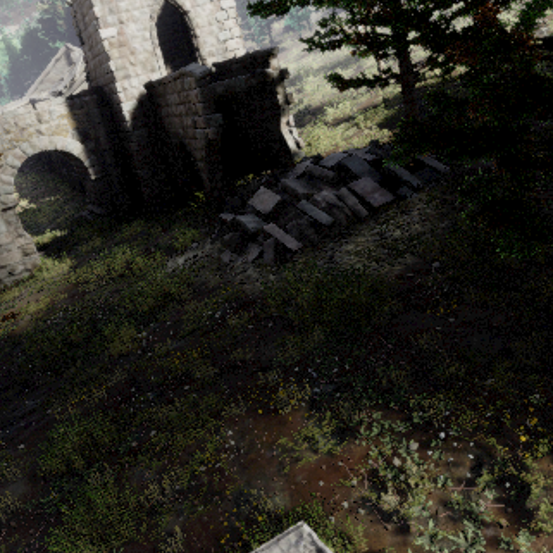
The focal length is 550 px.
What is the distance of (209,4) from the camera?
71.8ft

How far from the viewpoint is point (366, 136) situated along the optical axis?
19.8 meters

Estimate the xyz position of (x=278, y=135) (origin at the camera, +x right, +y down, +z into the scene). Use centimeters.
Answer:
(-3, -529, 2024)

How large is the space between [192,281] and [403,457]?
834 cm

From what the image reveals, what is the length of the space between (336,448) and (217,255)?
868 cm

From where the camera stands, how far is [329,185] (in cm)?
1512

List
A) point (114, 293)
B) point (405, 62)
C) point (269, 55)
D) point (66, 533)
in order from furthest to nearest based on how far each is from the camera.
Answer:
point (269, 55) > point (114, 293) > point (405, 62) > point (66, 533)

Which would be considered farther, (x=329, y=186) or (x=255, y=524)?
(x=329, y=186)

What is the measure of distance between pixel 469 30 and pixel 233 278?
7909 millimetres

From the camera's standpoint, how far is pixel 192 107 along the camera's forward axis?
701 inches

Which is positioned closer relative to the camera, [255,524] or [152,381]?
[255,524]

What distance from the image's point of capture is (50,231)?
1055 inches

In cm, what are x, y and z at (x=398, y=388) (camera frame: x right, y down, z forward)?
(161, 149, 824)

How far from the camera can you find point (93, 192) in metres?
24.6

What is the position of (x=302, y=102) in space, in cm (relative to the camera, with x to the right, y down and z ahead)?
(128, -963, 3003)

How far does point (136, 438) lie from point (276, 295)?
3.87 metres

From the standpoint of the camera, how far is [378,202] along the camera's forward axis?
14041mm

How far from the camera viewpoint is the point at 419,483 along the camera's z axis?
6.95 meters

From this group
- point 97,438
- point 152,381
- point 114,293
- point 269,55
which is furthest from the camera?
point 269,55

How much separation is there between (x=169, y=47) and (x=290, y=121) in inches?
435

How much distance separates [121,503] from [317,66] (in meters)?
36.1

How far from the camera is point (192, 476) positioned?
26.3 feet

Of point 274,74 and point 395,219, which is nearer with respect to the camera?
point 395,219
